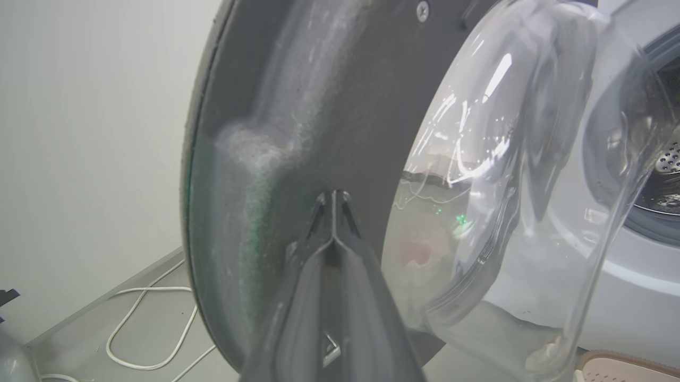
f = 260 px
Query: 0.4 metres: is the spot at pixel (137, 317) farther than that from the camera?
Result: Yes
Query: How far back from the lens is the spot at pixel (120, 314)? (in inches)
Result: Around 27.8 inches
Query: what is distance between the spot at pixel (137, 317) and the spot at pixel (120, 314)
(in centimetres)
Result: Around 6.1 centimetres
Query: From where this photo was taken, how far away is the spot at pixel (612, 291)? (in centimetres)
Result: Around 42.8 centimetres
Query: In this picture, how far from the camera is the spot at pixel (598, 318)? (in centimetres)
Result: Around 46.0 centimetres
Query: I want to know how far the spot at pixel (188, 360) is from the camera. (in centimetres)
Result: Around 59.5 centimetres
